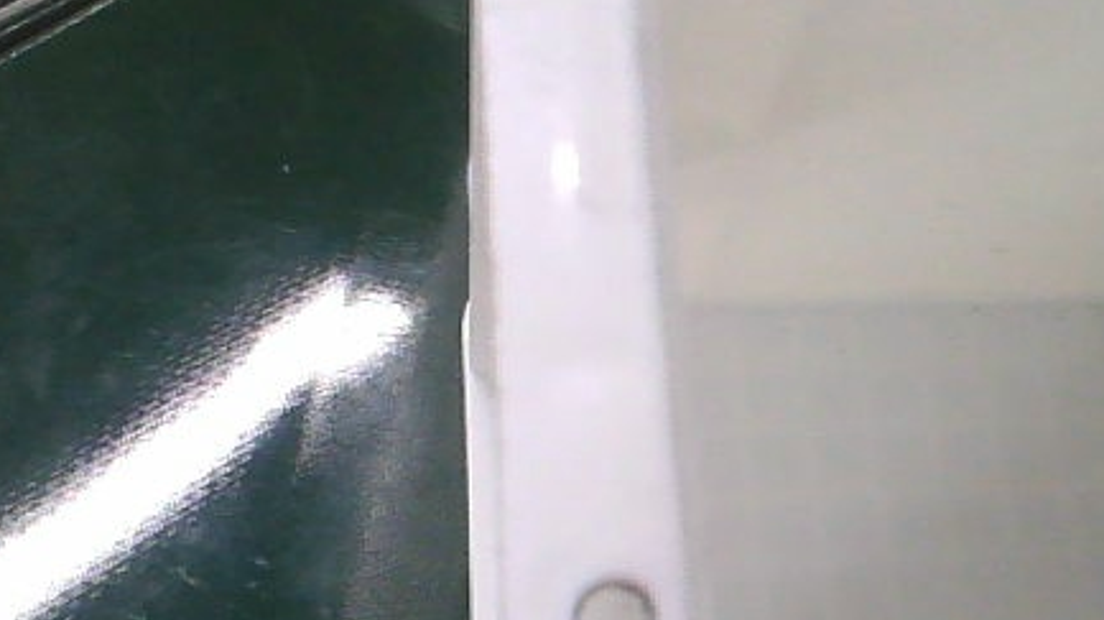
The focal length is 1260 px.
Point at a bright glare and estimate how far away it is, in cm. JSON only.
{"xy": [8, 577], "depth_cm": 33.0}
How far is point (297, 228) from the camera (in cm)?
37.3
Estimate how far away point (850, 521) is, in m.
0.341
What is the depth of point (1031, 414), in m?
0.356
